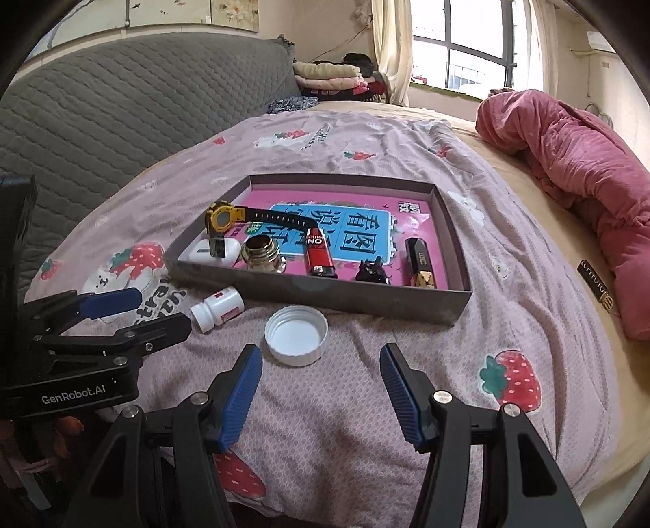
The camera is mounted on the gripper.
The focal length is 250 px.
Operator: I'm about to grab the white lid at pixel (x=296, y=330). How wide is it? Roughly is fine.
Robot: My estimate is 2 in.
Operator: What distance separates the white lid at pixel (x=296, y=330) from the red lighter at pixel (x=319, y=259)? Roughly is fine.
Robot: roughly 3 in
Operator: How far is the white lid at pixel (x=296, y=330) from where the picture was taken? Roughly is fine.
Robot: That's 8 in.
